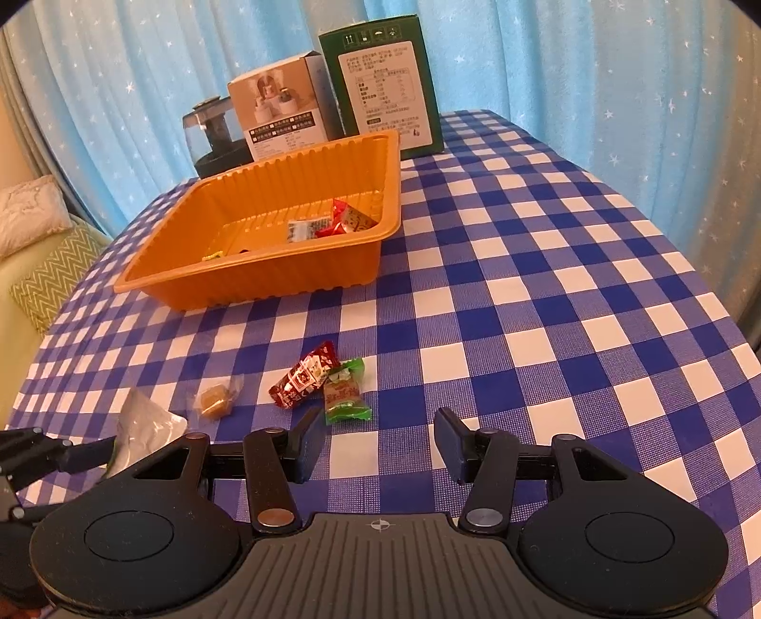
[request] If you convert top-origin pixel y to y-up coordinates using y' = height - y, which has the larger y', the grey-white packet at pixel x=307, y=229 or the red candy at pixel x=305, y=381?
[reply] The grey-white packet.
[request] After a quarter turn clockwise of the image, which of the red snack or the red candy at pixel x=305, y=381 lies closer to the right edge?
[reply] The red snack.
